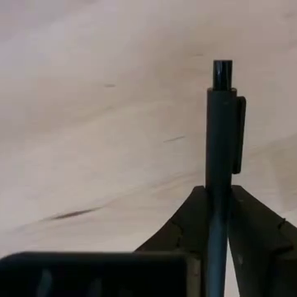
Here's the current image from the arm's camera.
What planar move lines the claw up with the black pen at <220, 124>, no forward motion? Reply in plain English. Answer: Getting the TCP in line with the black pen at <220, 124> takes 0.1 in to the right and 1.3 in up.
